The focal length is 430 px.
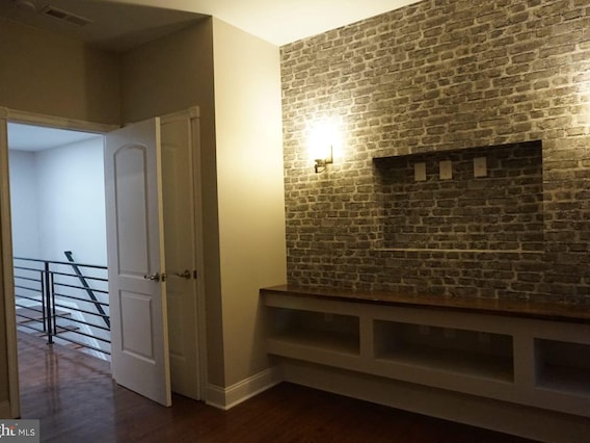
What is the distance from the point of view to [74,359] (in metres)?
4.77

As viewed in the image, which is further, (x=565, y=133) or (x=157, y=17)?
(x=157, y=17)

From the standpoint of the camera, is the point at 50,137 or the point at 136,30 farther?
the point at 50,137

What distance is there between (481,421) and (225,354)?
6.30ft

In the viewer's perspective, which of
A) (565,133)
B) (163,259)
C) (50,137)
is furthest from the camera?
(50,137)

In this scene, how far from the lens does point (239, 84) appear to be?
358 centimetres

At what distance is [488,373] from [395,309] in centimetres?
72

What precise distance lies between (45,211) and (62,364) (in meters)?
4.07

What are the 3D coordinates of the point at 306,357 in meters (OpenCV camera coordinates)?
(0.10, 1.12, 3.54)

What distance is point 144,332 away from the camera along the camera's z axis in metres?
3.52

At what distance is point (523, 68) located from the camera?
2.87m

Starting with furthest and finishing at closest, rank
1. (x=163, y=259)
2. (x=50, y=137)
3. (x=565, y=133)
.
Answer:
(x=50, y=137), (x=163, y=259), (x=565, y=133)

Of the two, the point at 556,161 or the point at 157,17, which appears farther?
the point at 157,17

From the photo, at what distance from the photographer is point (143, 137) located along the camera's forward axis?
3427 mm

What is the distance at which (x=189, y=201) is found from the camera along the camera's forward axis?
139 inches

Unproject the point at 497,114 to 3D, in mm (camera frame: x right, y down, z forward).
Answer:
(1406, -741, 2967)

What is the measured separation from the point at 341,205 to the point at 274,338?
51.7 inches

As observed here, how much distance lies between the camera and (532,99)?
2.84 m

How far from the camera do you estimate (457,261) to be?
3.17 metres

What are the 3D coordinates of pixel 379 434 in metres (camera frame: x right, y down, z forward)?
(0.57, 1.44, 2.89)

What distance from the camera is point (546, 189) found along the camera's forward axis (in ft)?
9.20

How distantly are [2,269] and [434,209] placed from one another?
11.0ft

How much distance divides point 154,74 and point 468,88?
2.61 m
